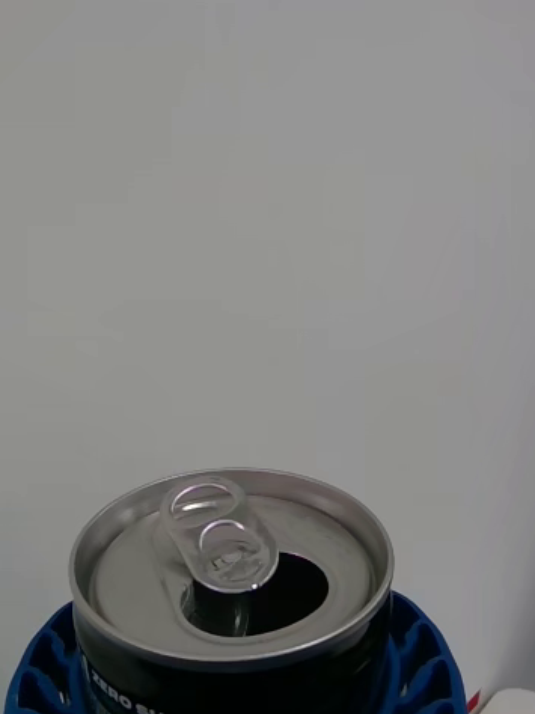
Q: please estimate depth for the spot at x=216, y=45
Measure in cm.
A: 23.5 cm
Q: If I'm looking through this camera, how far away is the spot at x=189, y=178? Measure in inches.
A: 9.2 in
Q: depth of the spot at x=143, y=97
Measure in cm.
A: 21.5 cm
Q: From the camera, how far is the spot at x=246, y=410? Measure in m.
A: 0.279 m
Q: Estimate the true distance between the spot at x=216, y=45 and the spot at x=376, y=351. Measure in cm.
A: 18.4 cm
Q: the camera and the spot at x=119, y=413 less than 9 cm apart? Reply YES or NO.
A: NO
